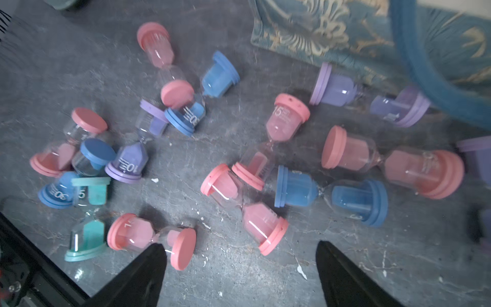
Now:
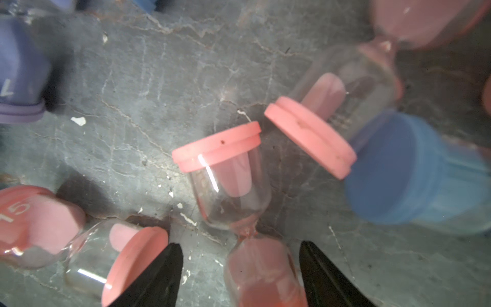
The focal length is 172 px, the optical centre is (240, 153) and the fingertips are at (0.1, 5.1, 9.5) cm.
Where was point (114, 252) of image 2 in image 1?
[173, 239]
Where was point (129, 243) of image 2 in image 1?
[179, 234]
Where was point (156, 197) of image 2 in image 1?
[190, 215]
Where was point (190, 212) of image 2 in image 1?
[207, 221]
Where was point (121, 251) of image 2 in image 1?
[176, 238]
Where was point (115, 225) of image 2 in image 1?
[171, 230]
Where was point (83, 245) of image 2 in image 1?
[158, 238]
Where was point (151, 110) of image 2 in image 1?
[189, 172]
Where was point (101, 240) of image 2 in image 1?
[164, 236]
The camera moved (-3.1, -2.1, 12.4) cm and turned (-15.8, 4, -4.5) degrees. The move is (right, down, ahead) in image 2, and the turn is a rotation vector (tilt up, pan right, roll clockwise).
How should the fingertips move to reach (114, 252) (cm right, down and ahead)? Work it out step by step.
In image 1: (173, 239)
Lens distortion: small
Without the rotation = (173, 239) rotated by (15.8, -4, 4.5) degrees = (161, 182)
Parallax in y = 182 - 252 = -70 px
Pixels from centre = 182 - 153 = 29 px
Depth = (focal length × move down - pixels from centre × move ahead) / parallax = (172 × (-2.1) - 29 × 12.4) / (-70) = (-361.2 - 359.6) / (-70) = -720.8 / (-70) = 10.3 cm
Right of the camera ≈ -7.6 cm
Down from the camera ≈ 5.6 cm
Offset = (right, down, depth) - fingertips = (-7.6, 5.6, 10.3) - (0.1, 5.1, 9.5) = (-7.7, 0.5, 0.8) cm
Between the fingers? no
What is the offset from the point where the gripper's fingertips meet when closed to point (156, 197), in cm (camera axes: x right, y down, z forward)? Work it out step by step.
In image 1: (190, 215)
Lens distortion: small, but non-square pixels can throw off triangulation
Estimated depth ≈ 11.8 cm
Right of the camera ≈ -5.8 cm
Down from the camera ≈ 2.8 cm
Offset = (right, down, depth) - fingertips = (-5.8, 2.8, 11.8) - (0.1, 5.1, 9.5) = (-5.9, -2.3, 2.3) cm
Between the fingers? no
